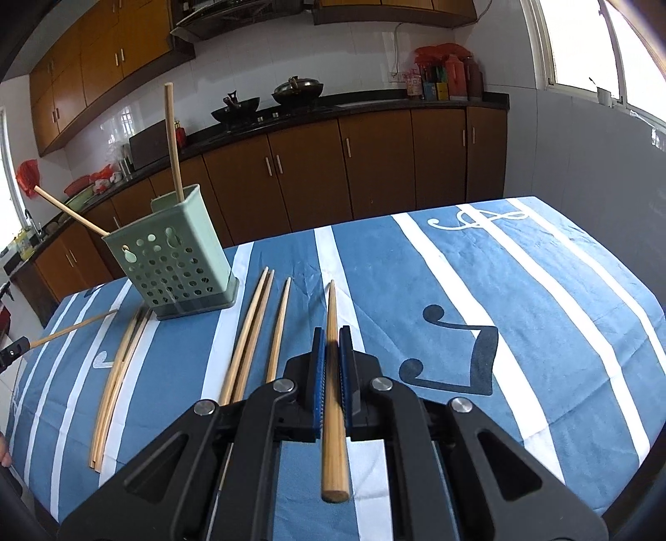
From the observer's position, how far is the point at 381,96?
61.87 inches

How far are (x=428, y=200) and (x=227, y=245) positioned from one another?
131.3 cm

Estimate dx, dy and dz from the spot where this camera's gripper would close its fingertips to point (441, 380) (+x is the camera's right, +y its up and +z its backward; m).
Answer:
(0.088, -0.054, -0.055)

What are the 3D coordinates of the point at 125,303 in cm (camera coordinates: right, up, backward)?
(-36.2, -5.8, -34.0)

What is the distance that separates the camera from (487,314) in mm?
226

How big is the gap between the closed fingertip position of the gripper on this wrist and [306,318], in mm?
141

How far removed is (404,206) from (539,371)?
4.870 feet

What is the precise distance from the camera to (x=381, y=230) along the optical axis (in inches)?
15.25

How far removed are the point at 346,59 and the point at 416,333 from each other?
1.950 metres

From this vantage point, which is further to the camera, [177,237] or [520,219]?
[520,219]

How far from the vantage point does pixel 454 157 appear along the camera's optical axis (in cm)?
135.6

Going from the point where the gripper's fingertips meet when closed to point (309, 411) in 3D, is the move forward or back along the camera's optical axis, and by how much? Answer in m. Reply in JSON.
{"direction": "back", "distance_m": 0.061}

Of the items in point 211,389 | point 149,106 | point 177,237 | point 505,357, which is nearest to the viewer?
point 505,357

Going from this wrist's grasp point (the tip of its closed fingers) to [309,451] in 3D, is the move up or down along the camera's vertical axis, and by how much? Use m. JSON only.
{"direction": "down", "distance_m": 0.098}

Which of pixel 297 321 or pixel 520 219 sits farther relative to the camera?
pixel 520 219

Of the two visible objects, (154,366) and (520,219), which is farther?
(520,219)

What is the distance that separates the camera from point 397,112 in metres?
1.180

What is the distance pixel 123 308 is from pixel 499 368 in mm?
530

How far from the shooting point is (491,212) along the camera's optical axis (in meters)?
0.390

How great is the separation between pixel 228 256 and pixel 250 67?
173.7cm

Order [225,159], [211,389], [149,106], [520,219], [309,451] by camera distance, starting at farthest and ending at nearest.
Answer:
[149,106] → [225,159] → [520,219] → [211,389] → [309,451]

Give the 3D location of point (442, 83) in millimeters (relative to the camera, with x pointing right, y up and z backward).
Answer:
(779, 1326, -1337)

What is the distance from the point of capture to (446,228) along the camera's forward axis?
0.366 m

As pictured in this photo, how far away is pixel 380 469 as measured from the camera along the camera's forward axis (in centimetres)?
13.7

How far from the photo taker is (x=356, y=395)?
72mm

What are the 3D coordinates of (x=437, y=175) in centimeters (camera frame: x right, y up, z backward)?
(65.1, 58.7, -142.7)

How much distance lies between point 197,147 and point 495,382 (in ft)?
4.978
